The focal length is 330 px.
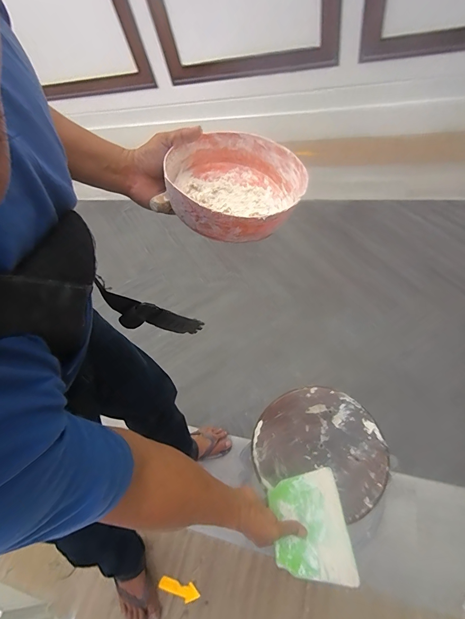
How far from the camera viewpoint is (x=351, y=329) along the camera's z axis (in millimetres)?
1304

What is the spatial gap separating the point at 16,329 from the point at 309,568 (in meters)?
0.570

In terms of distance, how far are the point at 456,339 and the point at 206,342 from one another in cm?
94.8

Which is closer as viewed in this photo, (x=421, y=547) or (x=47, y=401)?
(x=47, y=401)

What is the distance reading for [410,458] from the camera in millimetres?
996

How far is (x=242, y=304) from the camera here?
148.6 cm

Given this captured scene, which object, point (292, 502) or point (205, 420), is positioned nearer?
point (292, 502)

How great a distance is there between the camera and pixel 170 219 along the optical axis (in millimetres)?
1835

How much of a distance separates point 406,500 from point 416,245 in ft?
3.345

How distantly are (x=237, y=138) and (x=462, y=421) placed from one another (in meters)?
1.089

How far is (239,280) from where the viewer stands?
61.33 inches

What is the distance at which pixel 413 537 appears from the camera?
2.954 ft

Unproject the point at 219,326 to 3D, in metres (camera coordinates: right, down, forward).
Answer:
(-0.058, 0.076, 1.448)

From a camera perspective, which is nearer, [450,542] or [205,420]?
[450,542]

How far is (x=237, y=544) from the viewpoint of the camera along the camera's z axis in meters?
0.982

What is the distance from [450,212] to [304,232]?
65.5 centimetres

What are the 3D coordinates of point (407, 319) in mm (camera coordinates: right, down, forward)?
(688, 41, 1282)

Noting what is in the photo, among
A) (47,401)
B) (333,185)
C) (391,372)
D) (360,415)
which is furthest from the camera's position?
(333,185)

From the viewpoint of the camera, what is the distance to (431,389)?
3.623 feet

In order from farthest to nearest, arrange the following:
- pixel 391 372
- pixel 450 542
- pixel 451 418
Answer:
pixel 391 372 → pixel 451 418 → pixel 450 542

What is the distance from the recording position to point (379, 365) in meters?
1.191

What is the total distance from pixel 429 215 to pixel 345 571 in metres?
1.508

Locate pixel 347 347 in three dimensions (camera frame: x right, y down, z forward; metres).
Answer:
(0.445, 0.148, 1.262)
